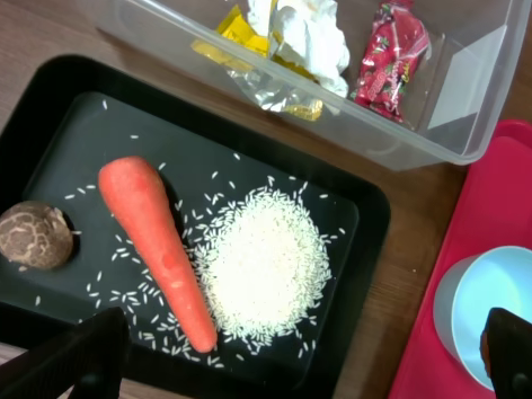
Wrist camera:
In a sideways sweep starting at the far left edge of the camera view, does the gripper line up with the red wrapper after or before its current spot?
after
Seen from the wrist camera, should the robot steer its gripper right or left to retreat from the carrot?
right
In pixel coordinates with the origin at the top-left and y increasing downward, which has the larger y value: the white tissue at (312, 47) or the carrot?
the carrot
If a plan requires the red wrapper to be right of the gripper in the camera view, is that requirement met?
yes
From the camera's viewpoint, on which side of the carrot is the white tissue located: right or left?
right
In a 1x2 grid whose cells are indexed by decreasing x, which cell contains the bowl at (505, 278), column 0 or column 1?
column 0
